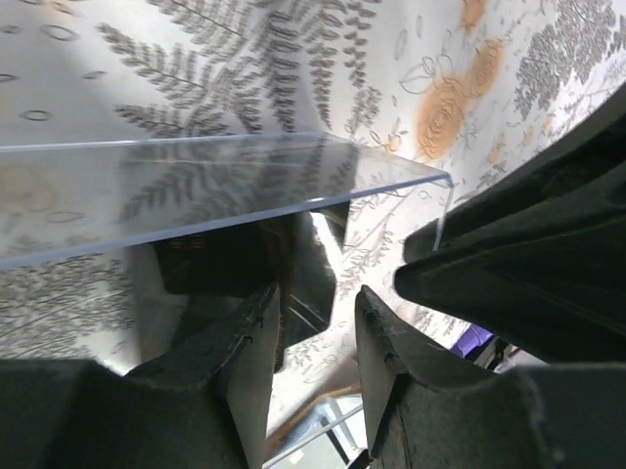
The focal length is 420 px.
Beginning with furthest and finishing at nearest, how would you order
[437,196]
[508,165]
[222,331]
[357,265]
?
[508,165], [437,196], [357,265], [222,331]

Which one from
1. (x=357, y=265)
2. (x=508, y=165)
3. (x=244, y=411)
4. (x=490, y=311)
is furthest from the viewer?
(x=508, y=165)

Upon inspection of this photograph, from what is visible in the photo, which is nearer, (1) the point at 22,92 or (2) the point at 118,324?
(1) the point at 22,92

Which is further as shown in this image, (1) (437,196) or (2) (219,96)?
(1) (437,196)

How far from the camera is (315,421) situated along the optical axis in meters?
0.255

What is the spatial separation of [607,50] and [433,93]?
23.6 cm

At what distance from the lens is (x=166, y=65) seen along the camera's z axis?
0.413 ft

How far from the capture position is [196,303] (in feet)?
0.546

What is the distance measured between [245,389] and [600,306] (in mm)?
98

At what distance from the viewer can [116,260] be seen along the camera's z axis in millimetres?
140

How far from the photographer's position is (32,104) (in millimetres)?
109

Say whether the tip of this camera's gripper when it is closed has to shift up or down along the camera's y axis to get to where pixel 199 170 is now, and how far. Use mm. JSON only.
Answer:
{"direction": "up", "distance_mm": 38}

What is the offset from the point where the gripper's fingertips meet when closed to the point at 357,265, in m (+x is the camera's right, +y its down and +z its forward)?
(0.024, -0.003, 0.084)

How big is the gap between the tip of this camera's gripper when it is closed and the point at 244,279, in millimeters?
39

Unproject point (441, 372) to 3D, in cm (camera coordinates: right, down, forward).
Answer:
(2.2, 2.4, 7.2)

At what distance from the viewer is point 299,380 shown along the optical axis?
0.242 m

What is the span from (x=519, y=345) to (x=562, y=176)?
5.4 cm

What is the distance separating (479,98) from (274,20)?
0.151m

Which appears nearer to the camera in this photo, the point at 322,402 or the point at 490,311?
the point at 490,311

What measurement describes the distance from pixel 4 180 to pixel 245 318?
7.0 centimetres

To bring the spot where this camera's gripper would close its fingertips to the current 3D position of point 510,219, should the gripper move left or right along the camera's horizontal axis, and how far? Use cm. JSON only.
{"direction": "right", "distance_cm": 5.5}

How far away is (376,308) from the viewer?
0.115 metres

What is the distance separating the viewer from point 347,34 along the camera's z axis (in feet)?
0.539

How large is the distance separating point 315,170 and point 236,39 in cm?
5.1

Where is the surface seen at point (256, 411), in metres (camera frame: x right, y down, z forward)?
(-0.012, 0.037, 0.087)

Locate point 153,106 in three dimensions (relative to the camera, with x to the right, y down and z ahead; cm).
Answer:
(-4.8, -3.9, 12.8)

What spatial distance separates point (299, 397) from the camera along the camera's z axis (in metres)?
0.249
